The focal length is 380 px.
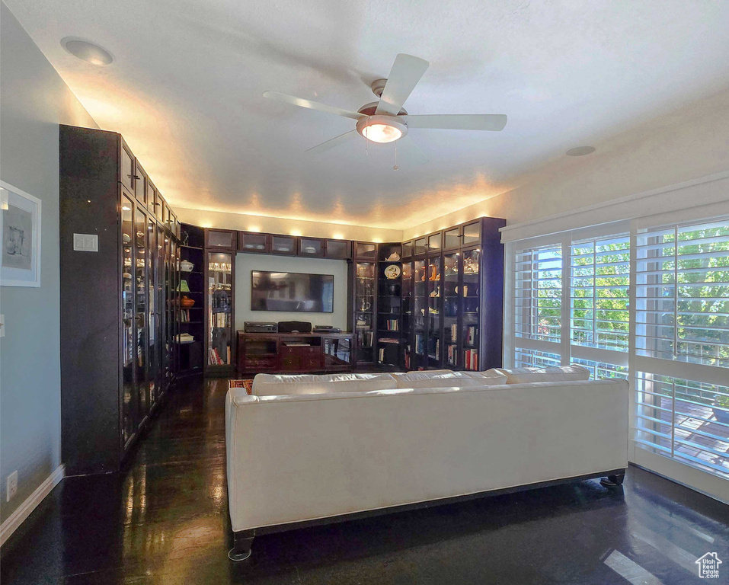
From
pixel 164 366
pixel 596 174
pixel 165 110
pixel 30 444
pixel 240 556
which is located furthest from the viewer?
pixel 164 366

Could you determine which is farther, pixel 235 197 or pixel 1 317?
pixel 235 197

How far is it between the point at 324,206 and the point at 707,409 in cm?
468

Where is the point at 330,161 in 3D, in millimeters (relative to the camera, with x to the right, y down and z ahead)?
(-340, -1305, 3805)

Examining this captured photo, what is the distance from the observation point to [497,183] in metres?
4.45

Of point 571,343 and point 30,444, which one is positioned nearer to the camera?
point 30,444

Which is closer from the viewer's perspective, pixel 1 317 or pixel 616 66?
pixel 1 317

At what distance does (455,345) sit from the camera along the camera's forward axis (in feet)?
16.8

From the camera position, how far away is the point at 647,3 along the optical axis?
1.73 meters

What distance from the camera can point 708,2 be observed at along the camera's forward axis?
173 cm

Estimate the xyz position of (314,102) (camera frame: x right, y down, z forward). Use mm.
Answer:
(-272, -1029, 2074)

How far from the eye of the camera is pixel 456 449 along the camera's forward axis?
2123 mm

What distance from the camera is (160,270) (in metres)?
4.20

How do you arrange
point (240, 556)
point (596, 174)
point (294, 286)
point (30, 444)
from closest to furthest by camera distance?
point (240, 556)
point (30, 444)
point (596, 174)
point (294, 286)

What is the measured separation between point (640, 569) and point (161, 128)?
4.14 metres

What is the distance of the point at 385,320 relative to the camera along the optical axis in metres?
7.01

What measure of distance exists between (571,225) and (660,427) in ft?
5.98

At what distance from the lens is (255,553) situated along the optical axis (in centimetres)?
180

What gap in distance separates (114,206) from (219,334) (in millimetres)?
3718

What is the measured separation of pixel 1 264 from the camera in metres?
1.80

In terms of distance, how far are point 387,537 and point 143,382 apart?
2.54 meters

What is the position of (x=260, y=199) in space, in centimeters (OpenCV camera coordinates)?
(-145, -130, 532)

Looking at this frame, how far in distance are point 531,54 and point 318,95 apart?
1327mm
